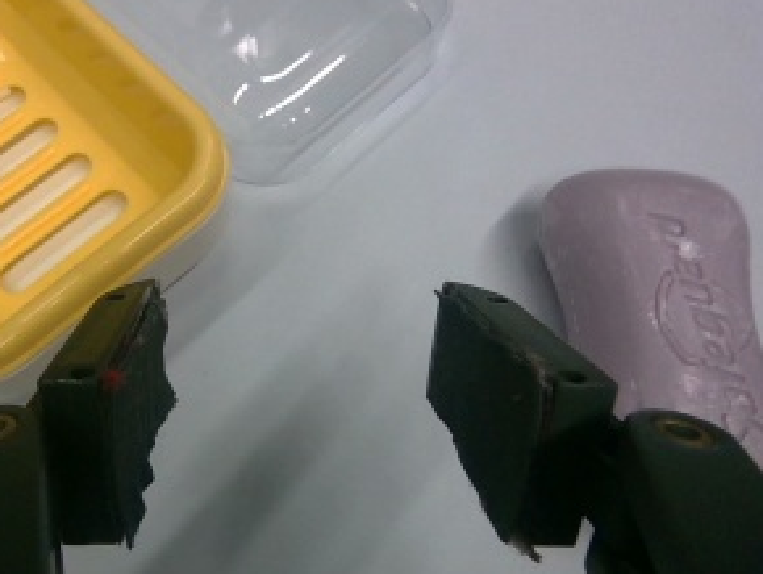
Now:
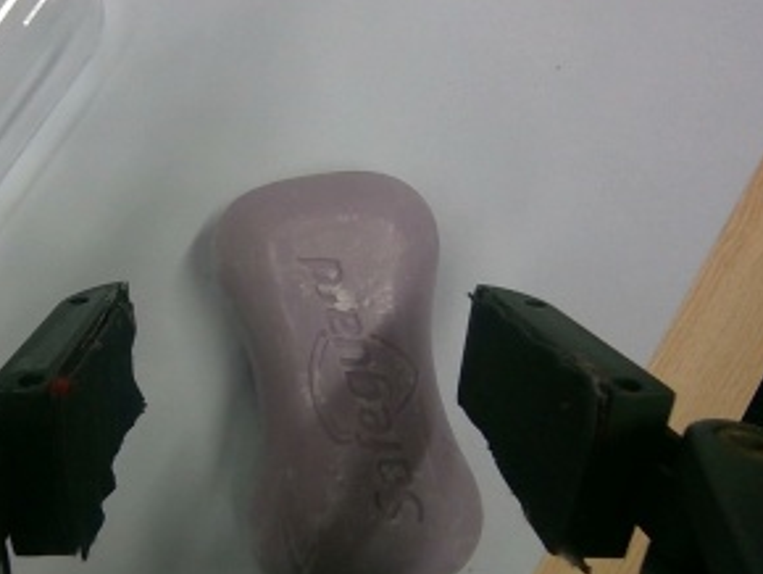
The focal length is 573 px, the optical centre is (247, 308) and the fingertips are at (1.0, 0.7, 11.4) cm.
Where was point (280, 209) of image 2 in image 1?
[624, 177]
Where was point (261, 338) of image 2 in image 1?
[602, 272]
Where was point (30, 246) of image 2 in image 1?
[357, 197]
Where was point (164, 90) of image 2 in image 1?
[483, 105]
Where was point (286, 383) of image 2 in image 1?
[629, 306]
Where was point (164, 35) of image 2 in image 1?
[488, 66]
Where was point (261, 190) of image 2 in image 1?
[597, 169]
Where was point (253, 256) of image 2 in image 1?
[602, 208]
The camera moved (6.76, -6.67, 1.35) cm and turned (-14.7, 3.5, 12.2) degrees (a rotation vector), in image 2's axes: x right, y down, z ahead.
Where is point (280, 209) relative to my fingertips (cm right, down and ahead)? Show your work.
Same point in image 1: (624, 177)
Lens distortion: small
Corrected for the turn = (624, 177) rotated by (14.7, -3.5, -12.2) degrees = (561, -65)
Shift in x = 561 - 280 = 281 px
Pixels from centre = 561 - 247 = 314 px
Depth = (focal length * move right - pixels from centre * move ahead) / shift = (573 * 6.76 - 314 * 1.35) / 281 = (3873.48 - 423.9) / 281 = 3449.58 / 281 = 12.3 cm
Right of the camera = (x - centre x) * depth / focal length = (280 - 247) * 12.3 / 573 = 0.7 cm
Down from the camera = (y - centre y) * depth / focal length = (209 - 308) * 12.3 / 573 = -2.1 cm
From the fingertips = (right, down, depth) - fingertips = (0.7, -2.1, 12.3) - (1.0, 0.7, 11.4) = (-0.3, -2.8, 0.9) cm
Between the fingers? no
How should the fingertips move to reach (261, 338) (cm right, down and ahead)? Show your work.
Same point in image 1: (602, 272)
Lens distortion: small
Corrected for the turn = (602, 272) rotated by (14.7, -3.5, -12.2) degrees = (545, 49)
Shift in y = 49 - 338 = -289 px
Pixels from centre = 49 - 308 = -259 px
Depth = (focal length * move down - pixels from centre * move ahead) / shift = (573 * (-6.67) - (-259) * 1.35) / (-289) = (-3821.91 - (-349.65)) / (-289) = -3472.26 / (-289) = 12.0 cm
Right of the camera = (x - centre x) * depth / focal length = (261 - 247) * 12.0 / 573 = 0.3 cm
Down from the camera = (y - centre y) * depth / focal length = (338 - 308) * 12.0 / 573 = 0.6 cm
From the fingertips = (right, down, depth) - fingertips = (0.3, 0.6, 12.0) - (1.0, 0.7, 11.4) = (-0.7, -0.1, 0.6) cm
Between the fingers? maybe
